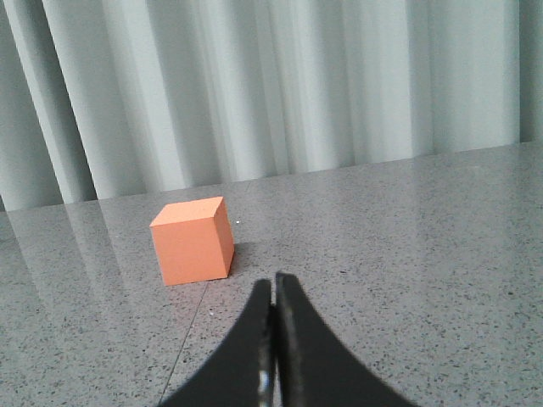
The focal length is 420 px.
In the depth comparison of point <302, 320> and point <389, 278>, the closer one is point <302, 320>.
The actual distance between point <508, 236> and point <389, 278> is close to 12.8 cm.
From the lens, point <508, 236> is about 38.3 cm away.
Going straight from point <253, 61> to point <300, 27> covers 9.0 cm.
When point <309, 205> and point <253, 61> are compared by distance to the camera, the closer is point <309, 205>.
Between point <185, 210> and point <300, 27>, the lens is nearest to point <185, 210>.
